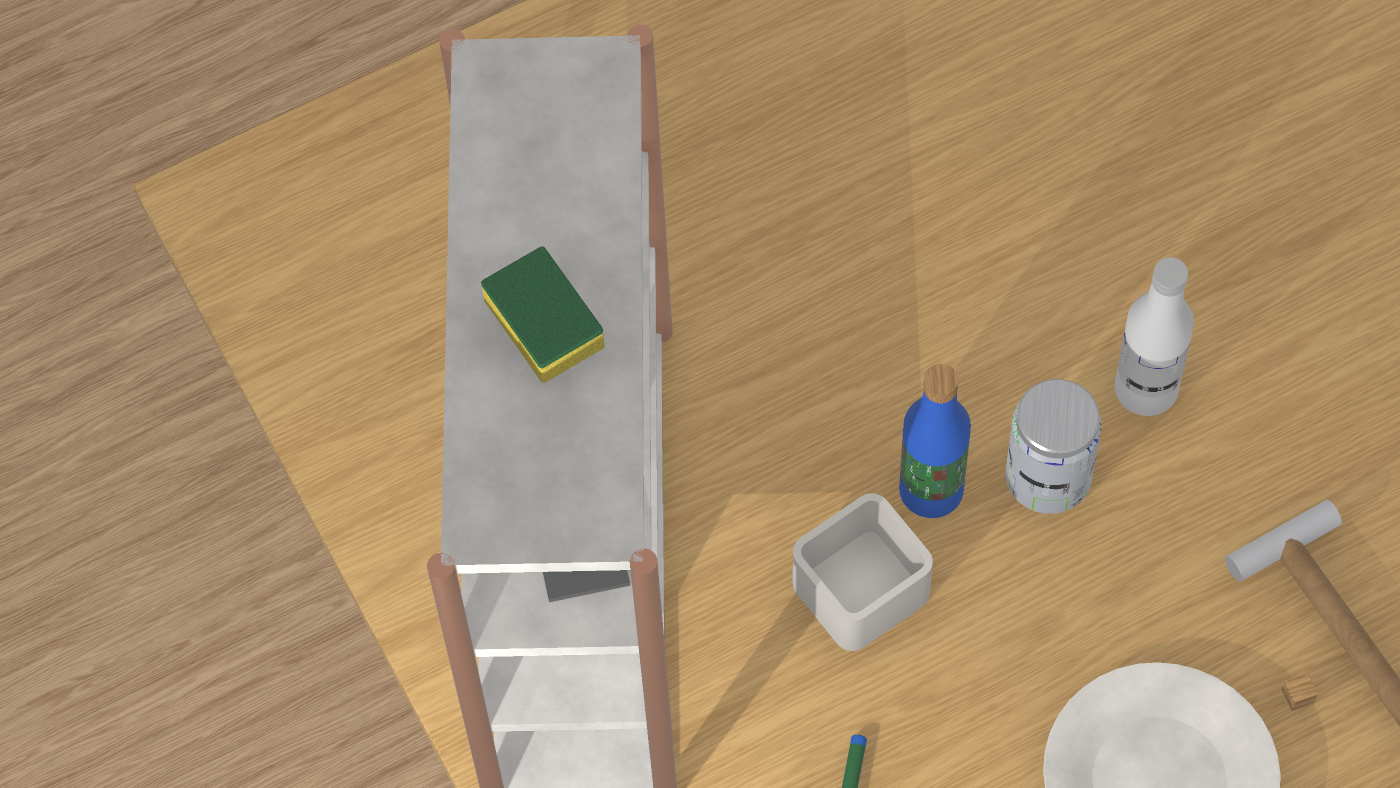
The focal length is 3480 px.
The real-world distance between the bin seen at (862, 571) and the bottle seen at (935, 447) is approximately 0.17 meters.
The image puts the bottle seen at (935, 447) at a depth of 3.08 meters.
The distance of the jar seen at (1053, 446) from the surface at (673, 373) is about 0.39 meters.
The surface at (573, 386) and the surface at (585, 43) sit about 0.31 meters from each other.
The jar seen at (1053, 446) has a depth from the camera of 3.10 meters.
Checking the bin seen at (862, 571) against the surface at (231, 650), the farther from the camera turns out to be the surface at (231, 650).
